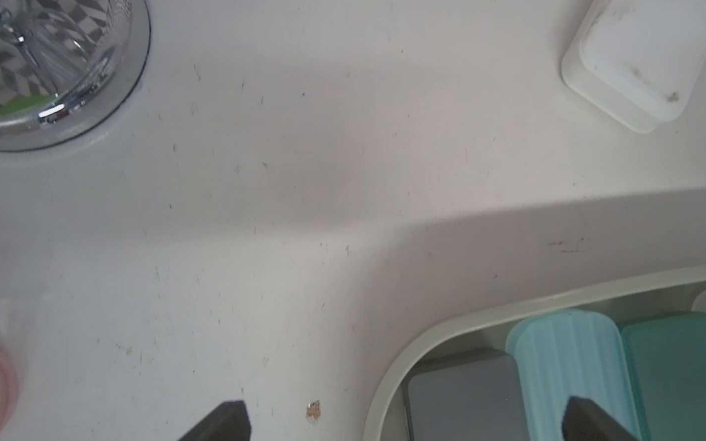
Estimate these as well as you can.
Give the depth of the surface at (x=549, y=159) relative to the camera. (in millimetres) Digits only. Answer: 240
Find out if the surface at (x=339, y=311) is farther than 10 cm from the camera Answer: Yes.
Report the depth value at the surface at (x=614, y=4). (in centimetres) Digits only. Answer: 22.9
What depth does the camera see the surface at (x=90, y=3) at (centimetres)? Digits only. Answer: 22.6
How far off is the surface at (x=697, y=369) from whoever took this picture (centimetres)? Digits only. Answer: 19.4
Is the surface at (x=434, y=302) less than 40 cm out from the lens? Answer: Yes.
